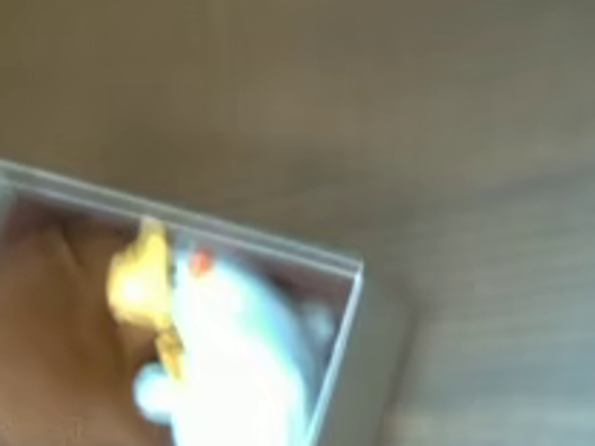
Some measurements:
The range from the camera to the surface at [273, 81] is 0.51 m.
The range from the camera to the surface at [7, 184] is 0.45 m.
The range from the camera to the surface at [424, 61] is 0.48 m.
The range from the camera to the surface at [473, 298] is 0.44 m.
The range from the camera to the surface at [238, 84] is 0.51 m.
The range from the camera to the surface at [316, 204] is 0.48 m.
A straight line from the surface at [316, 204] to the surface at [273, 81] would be 0.08 m long.
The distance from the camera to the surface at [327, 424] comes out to 0.37 m.
